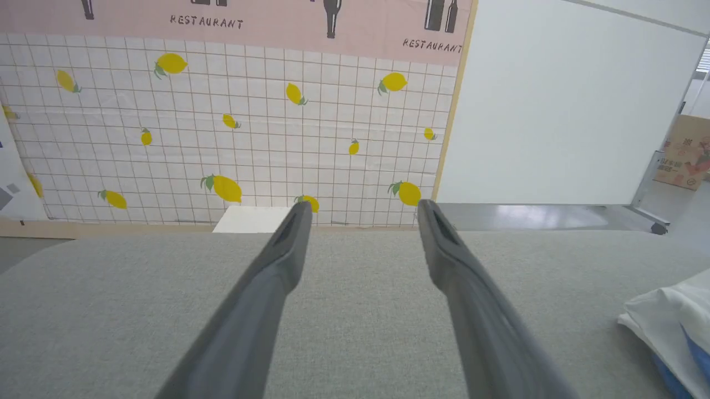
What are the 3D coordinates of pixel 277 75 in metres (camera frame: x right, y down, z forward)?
(-0.206, -0.311, 0.745)

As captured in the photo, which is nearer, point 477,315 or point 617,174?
point 477,315

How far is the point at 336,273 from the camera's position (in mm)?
319

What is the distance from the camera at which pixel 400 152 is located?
2.881 feet

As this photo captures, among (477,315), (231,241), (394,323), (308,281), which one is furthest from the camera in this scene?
(231,241)

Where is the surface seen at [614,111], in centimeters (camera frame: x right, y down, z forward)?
(109.4, -32.2, 109.1)

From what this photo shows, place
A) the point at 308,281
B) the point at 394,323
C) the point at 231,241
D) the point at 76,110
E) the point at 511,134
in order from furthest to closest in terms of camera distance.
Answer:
the point at 511,134, the point at 76,110, the point at 231,241, the point at 308,281, the point at 394,323

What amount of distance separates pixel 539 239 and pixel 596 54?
1.010 m

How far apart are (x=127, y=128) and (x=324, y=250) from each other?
2.488ft

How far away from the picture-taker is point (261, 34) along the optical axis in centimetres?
70.0

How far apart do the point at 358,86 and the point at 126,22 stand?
0.603m

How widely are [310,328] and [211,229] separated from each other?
80.5 centimetres

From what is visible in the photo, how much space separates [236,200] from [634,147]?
1700mm

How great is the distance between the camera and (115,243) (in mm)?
364

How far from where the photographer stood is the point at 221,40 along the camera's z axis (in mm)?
693

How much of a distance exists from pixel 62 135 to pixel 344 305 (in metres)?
0.978

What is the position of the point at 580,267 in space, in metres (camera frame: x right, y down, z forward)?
(0.313, 0.109, 0.363)

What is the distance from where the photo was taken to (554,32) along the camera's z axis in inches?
36.76

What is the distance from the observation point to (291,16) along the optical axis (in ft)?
2.272

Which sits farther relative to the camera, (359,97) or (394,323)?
(359,97)

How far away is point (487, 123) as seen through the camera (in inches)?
41.23

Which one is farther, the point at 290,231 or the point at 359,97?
the point at 359,97

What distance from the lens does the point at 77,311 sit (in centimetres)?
25.0
